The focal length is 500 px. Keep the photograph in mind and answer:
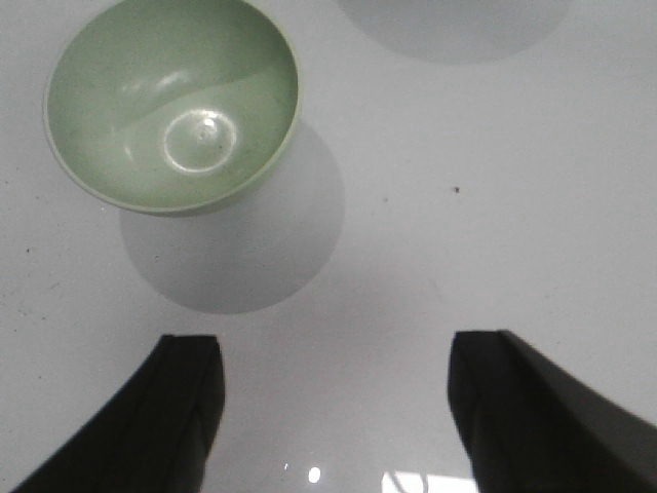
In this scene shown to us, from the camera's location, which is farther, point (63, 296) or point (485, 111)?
point (485, 111)

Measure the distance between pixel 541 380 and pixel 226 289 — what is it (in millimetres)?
226

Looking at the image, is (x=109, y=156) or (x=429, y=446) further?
(x=109, y=156)

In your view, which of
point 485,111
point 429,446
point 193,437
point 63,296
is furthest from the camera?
point 485,111

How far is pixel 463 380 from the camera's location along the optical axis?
0.330 feet

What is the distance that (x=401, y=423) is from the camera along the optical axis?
27.1 centimetres

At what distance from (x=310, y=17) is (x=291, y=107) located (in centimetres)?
9.6

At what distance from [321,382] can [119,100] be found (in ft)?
0.699

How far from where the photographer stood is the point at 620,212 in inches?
11.85

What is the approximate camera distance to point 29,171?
319 millimetres

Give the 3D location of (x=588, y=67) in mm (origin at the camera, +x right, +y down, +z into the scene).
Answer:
(170, -108, 330)

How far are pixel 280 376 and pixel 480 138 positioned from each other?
0.617 feet

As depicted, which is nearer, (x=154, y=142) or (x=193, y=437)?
(x=193, y=437)

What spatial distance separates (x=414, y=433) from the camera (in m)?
0.270

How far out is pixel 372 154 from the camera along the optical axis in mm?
316

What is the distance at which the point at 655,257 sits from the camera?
0.959 feet

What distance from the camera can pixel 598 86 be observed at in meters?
0.325

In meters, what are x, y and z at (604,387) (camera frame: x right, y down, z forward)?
(0.149, 0.082, 0.273)

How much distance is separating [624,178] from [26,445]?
372 mm

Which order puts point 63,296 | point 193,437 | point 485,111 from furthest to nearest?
point 485,111
point 63,296
point 193,437

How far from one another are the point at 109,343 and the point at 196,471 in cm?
22.0

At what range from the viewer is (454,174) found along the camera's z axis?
310mm

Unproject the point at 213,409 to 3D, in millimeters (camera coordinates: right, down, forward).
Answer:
(-22, 34, 100)
